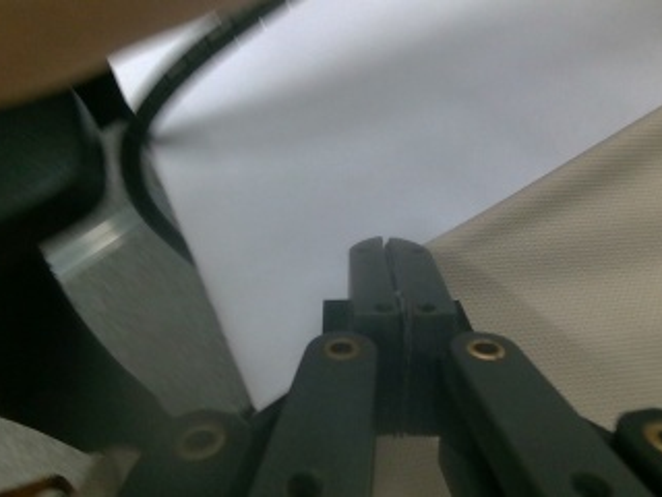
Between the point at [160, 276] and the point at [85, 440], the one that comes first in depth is the point at [85, 440].
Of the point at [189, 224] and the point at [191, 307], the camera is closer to the point at [189, 224].
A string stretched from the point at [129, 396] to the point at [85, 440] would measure 5cm.
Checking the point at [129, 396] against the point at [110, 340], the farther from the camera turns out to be the point at [110, 340].
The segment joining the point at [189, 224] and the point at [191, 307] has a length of 90cm.
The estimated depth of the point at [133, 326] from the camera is 105cm.
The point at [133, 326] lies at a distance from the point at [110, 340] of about 6cm.
